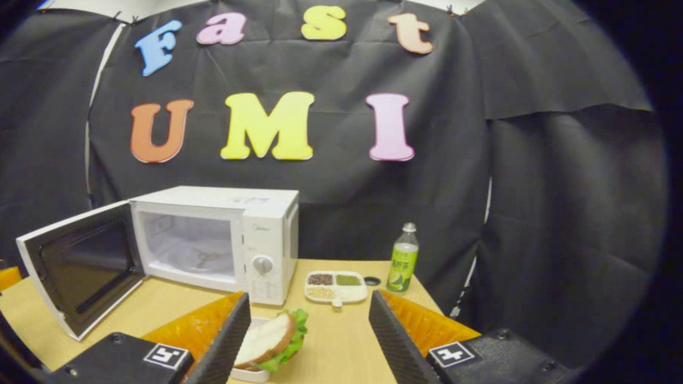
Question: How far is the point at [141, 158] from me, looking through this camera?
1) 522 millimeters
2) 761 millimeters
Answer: 2) 761 millimeters

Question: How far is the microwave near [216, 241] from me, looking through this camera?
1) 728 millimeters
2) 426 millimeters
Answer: 1) 728 millimeters

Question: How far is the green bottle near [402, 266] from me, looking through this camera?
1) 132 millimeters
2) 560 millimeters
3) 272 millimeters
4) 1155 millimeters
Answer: 2) 560 millimeters

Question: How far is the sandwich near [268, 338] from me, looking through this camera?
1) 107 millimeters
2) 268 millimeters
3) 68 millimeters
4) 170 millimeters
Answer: 2) 268 millimeters

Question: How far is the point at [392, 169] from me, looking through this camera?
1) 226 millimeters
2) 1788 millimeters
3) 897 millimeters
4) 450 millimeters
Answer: 3) 897 millimeters

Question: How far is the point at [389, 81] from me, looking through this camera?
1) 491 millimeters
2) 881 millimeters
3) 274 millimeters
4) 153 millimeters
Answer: 2) 881 millimeters

